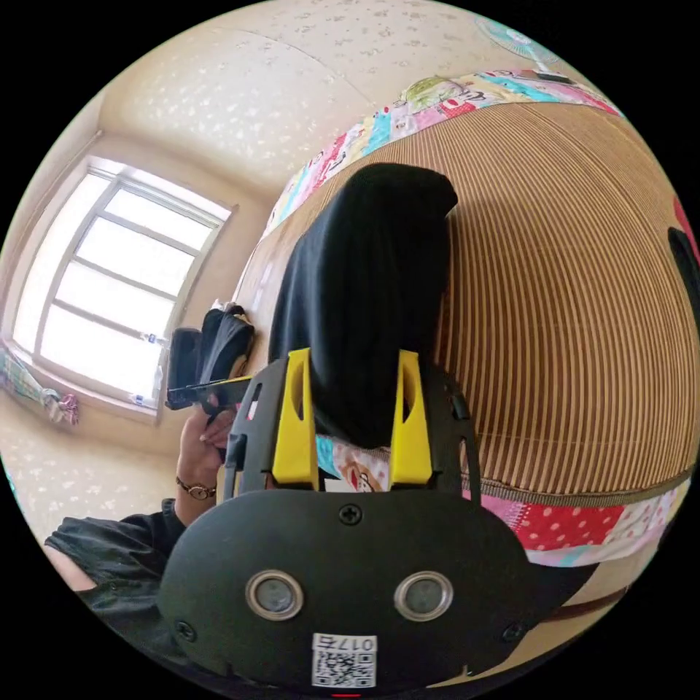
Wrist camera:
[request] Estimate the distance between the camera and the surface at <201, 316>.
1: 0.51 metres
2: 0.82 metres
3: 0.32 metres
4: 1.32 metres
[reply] 4: 1.32 metres
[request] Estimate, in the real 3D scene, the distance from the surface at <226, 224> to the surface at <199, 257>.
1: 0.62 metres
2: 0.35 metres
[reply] 2: 0.35 metres
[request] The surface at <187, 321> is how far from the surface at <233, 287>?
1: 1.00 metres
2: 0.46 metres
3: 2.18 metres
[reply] 2: 0.46 metres
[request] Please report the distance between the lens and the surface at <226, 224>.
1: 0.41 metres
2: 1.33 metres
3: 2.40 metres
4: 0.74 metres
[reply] 2: 1.33 metres
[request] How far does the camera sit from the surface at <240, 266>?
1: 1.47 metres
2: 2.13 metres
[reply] 1: 1.47 metres
